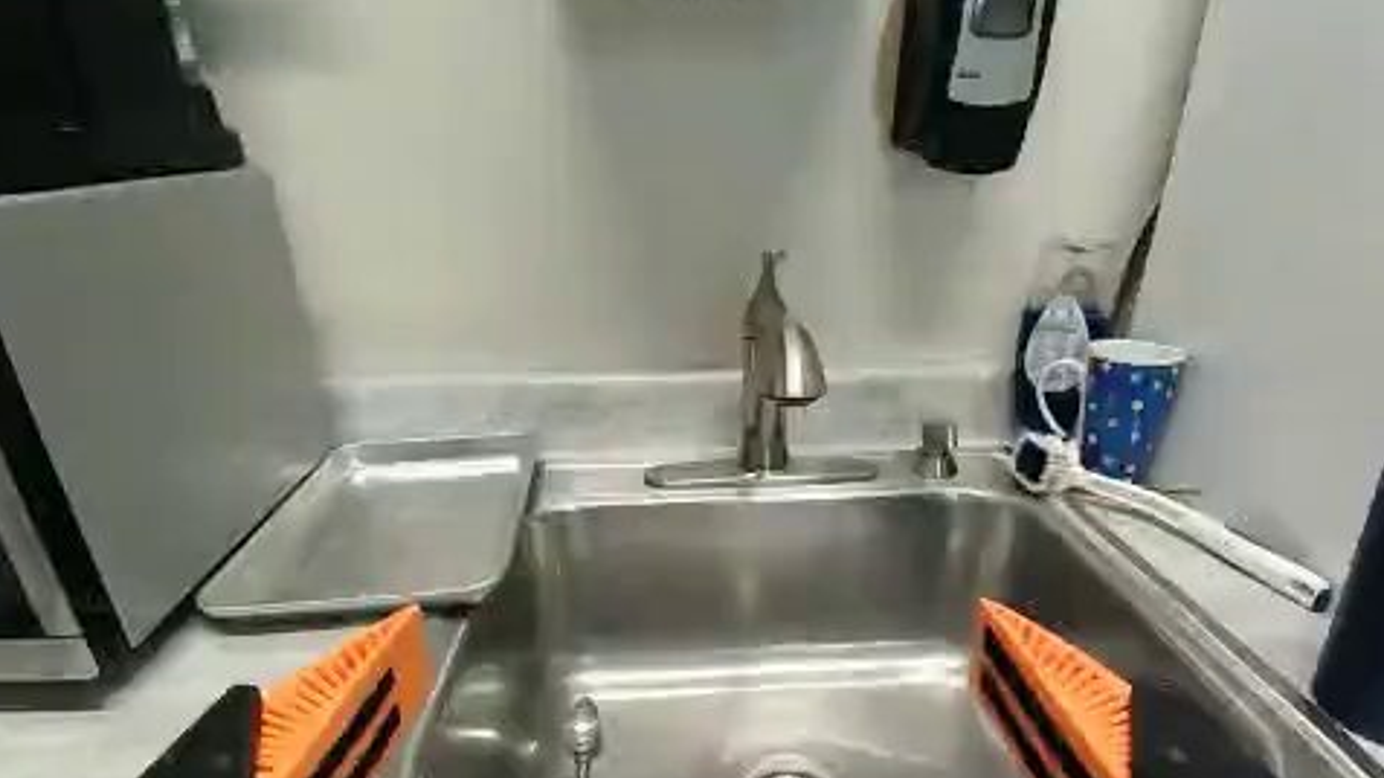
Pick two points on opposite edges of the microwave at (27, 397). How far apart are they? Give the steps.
Actual size ~ 29.4 cm
Opposite edges: (8, 199), (56, 678)
Size in the image = sqrt((56 - 8)**2 + (678 - 199)**2) = 481 px
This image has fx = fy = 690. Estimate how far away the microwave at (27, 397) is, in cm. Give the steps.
Distance = focal length * actual size / size in the image = 690 * 29.4 / 481 = 42.2 cm
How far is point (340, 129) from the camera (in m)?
0.699
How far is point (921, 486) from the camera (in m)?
0.758
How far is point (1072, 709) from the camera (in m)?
0.134
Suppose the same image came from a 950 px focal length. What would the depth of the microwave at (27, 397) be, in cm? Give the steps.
Distance = focal length * actual size / size in the image = 950 * 29.4 / 481 = 58.1 cm
